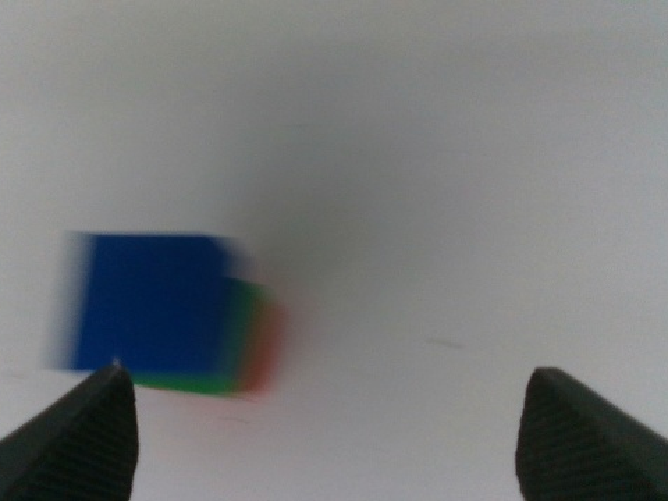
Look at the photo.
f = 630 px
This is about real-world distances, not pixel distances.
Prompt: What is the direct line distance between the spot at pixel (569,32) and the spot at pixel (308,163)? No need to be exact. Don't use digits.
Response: Eighteen centimetres

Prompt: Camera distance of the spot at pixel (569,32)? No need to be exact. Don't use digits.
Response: Forty-one centimetres

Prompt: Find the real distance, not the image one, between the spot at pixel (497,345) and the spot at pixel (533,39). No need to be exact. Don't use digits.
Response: Nineteen centimetres

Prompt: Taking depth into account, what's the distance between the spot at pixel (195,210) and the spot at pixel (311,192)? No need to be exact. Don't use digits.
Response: Seven centimetres

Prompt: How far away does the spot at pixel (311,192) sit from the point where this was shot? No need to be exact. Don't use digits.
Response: Thirty-nine centimetres

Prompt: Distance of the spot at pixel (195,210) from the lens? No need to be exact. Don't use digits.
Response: Thirty-nine centimetres

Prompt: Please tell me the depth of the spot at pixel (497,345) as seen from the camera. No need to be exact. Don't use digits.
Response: Thirty-seven centimetres

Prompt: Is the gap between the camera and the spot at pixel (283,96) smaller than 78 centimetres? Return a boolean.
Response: True

